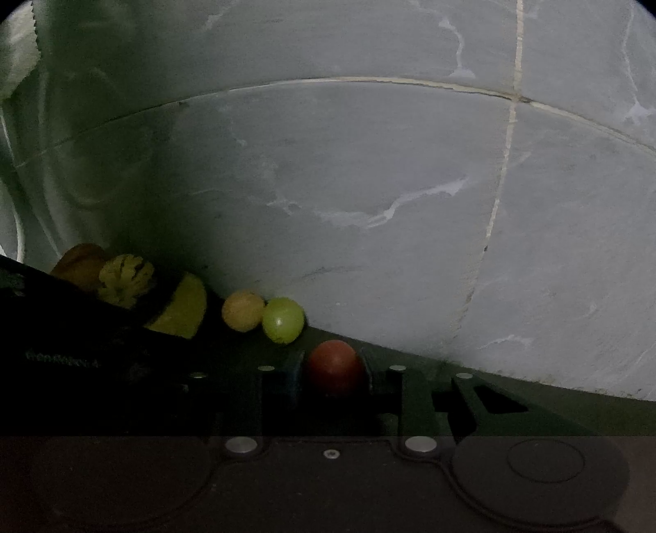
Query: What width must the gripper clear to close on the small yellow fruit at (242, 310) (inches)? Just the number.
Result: 1.0
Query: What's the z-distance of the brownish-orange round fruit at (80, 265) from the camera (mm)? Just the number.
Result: 179
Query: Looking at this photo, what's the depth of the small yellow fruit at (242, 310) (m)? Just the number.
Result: 0.174
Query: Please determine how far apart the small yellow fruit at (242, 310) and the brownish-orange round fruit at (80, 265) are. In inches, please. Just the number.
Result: 5.6
